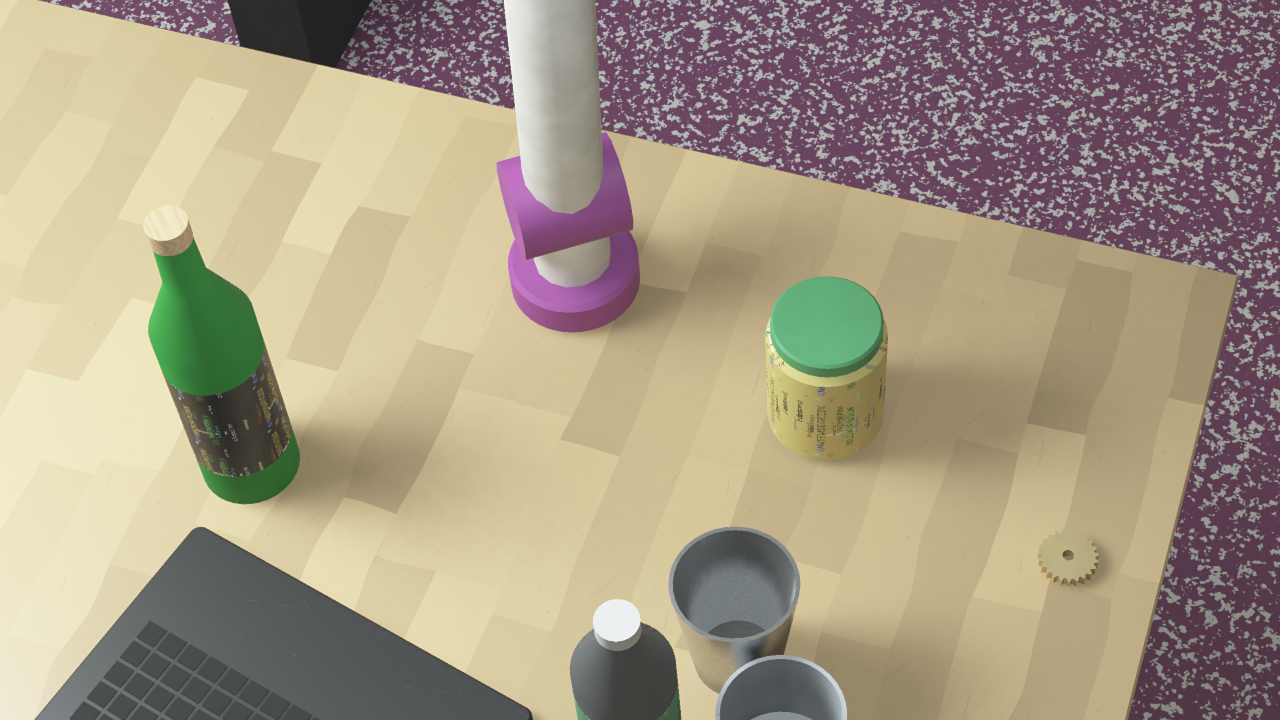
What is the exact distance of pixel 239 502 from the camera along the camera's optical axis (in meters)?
1.818

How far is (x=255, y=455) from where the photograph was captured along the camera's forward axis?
69.71 inches

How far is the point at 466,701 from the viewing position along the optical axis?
5.582ft

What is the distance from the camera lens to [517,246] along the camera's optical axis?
1901 millimetres

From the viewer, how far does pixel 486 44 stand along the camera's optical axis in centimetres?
297.0

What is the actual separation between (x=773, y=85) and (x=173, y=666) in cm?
139.4

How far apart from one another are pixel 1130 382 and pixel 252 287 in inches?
27.69

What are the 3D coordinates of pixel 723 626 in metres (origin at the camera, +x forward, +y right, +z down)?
(1.733, 0.061, 0.194)

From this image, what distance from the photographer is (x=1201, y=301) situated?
6.157 feet

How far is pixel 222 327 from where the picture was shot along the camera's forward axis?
1659mm

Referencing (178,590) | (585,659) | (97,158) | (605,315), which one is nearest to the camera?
(585,659)

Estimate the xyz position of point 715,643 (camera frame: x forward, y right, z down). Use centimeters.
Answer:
(161.4, 5.1, 19.2)

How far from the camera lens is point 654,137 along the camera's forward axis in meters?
2.870

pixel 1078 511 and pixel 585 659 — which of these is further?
pixel 1078 511

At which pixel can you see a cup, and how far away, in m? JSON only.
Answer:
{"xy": [733, 599], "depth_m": 1.716}

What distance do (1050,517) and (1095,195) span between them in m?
1.079

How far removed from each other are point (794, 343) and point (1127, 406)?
0.285m

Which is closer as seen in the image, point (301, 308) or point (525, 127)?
point (525, 127)

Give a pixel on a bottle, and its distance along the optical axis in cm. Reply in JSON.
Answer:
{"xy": [624, 669], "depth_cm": 152.1}
